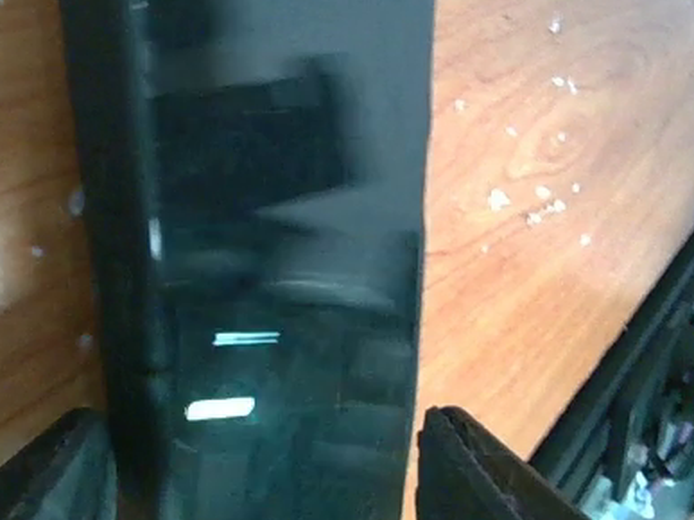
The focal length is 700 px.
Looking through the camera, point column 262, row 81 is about 0.089 m away.
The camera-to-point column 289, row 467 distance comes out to 0.115 m.
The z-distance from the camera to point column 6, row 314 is 0.086 m.
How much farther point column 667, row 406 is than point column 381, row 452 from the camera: 0.298 m.
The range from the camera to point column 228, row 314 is 0.095 m.
